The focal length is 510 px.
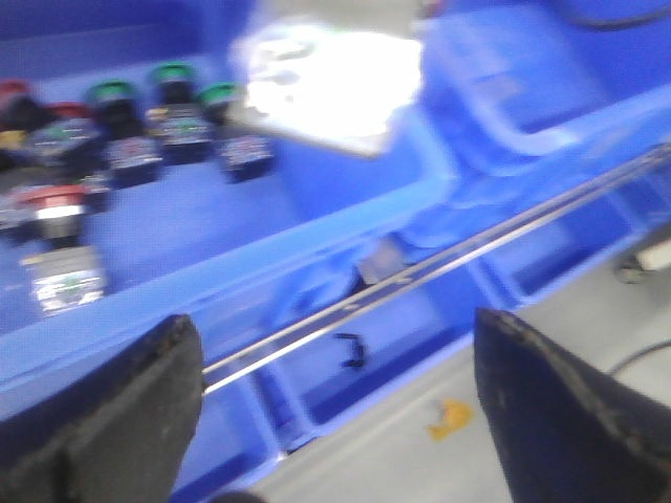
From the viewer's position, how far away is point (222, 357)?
34.2 cm

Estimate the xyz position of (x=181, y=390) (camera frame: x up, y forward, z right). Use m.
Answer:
(-0.032, 0.102, -0.030)

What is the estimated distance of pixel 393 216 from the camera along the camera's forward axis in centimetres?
25.5

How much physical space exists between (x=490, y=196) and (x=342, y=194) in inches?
4.35

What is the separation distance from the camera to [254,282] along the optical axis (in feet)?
0.750

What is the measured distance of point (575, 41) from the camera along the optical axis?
0.687 m

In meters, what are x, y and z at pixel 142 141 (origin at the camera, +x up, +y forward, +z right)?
(0.064, 0.384, -0.144)

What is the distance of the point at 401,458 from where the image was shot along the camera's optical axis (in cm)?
114.0

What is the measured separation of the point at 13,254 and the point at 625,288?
171.5 centimetres

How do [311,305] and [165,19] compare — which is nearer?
[311,305]

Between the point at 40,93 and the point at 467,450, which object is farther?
the point at 467,450

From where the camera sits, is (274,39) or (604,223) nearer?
(274,39)

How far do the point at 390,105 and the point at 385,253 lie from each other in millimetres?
302

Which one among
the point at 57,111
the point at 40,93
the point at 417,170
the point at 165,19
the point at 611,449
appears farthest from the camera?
the point at 165,19

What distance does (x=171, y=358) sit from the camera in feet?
0.315

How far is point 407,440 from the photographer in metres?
1.164

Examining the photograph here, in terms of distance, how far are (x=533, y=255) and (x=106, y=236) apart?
1.093 m

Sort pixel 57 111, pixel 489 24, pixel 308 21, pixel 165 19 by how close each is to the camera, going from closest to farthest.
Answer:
pixel 308 21 < pixel 57 111 < pixel 165 19 < pixel 489 24

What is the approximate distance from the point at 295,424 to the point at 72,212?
528 mm

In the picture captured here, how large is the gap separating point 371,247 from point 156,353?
23.1 cm

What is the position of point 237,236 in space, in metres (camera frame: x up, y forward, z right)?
(-0.006, 0.401, -0.077)

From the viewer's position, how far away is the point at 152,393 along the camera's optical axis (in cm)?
8.9

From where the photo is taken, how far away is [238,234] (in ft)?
1.319
